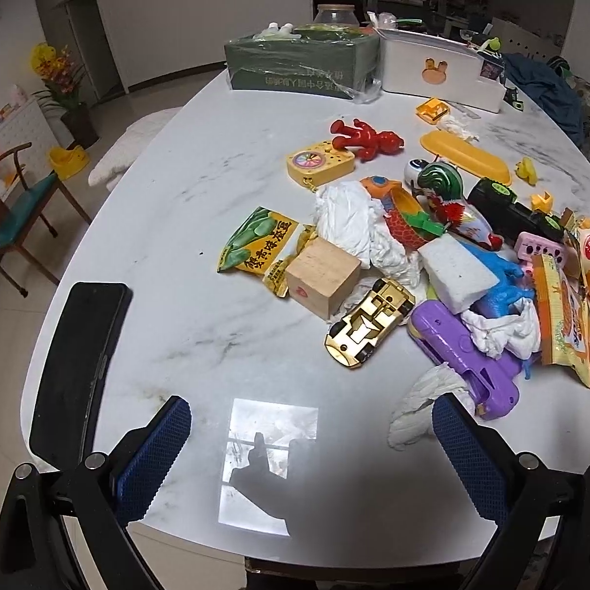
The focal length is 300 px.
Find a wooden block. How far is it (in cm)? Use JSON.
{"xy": [321, 278], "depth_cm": 17.9}
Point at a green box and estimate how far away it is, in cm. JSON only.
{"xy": [332, 60], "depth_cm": 31.3}
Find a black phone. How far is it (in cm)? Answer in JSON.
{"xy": [85, 337], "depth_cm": 19.2}
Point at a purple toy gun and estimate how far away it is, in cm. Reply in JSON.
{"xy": [437, 331], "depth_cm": 17.2}
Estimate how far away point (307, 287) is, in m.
0.181
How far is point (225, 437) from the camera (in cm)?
16.8
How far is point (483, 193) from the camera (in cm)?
20.7
